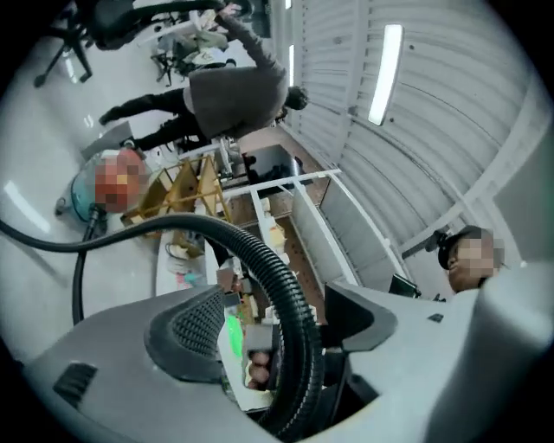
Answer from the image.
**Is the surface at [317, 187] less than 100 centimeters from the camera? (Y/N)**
N.

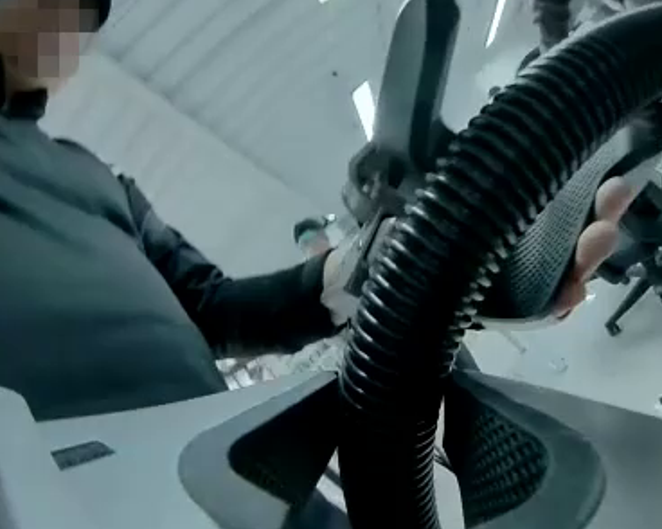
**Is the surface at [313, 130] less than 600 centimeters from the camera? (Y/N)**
Y.

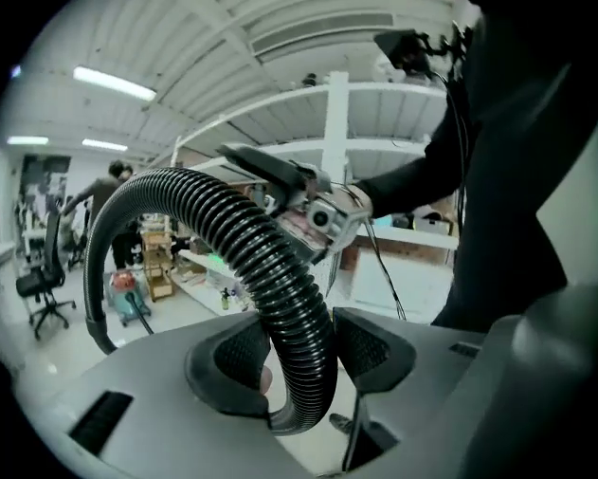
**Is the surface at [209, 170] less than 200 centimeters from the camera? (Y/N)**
Y.

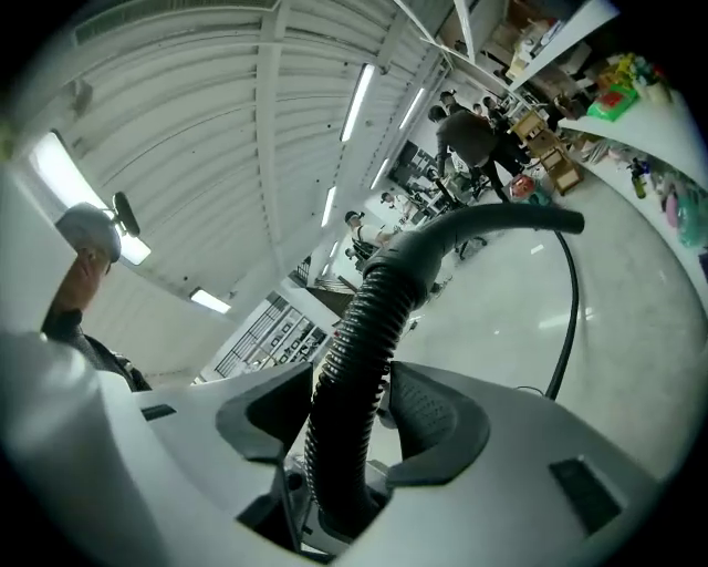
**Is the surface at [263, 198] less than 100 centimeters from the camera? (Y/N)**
N.

